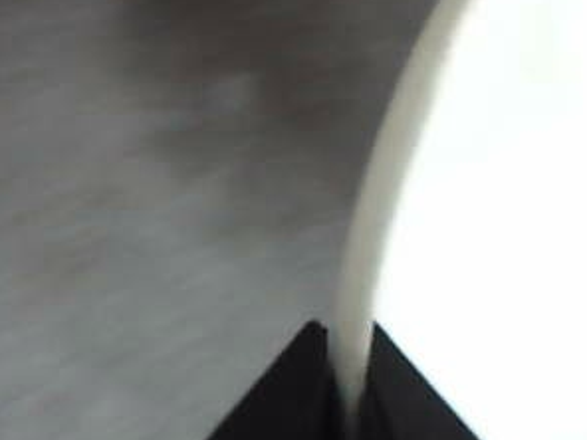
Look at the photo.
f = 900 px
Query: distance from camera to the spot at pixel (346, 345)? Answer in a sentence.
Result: It's roughly 10.8 centimeters from the lens.
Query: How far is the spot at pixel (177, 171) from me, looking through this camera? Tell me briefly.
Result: About 25.1 centimeters from the camera.
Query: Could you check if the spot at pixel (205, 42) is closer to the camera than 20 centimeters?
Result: No
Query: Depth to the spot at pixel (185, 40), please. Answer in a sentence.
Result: Its depth is about 24.5 centimeters.
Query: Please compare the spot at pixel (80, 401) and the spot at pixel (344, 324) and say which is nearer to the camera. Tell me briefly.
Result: The spot at pixel (344, 324), it seems.
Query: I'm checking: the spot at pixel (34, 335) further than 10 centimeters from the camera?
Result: Yes
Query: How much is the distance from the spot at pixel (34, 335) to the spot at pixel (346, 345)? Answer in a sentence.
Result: I'd say 15.4 centimeters.
